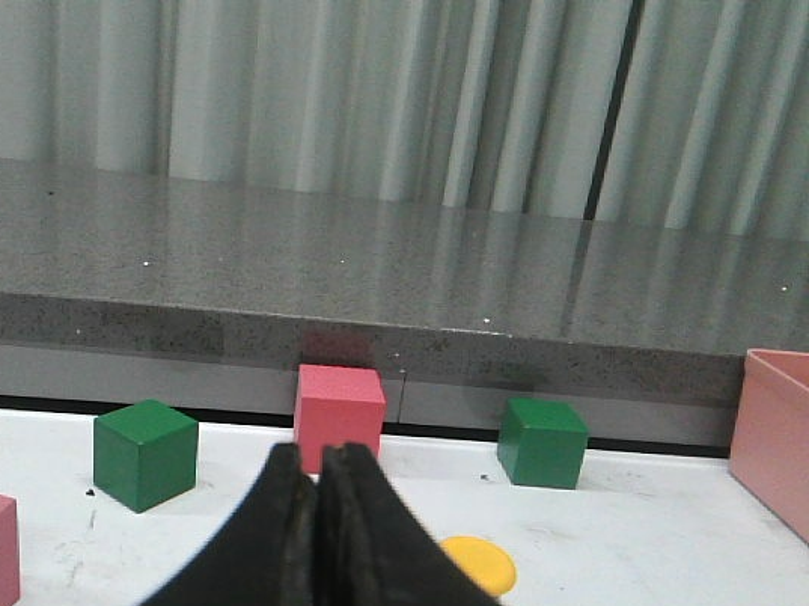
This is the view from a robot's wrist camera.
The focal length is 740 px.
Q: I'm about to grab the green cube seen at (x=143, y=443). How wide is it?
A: 6 centimetres.
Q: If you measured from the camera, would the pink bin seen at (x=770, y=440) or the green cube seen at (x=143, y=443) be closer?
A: The green cube.
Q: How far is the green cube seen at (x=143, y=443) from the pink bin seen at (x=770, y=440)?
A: 44 centimetres.
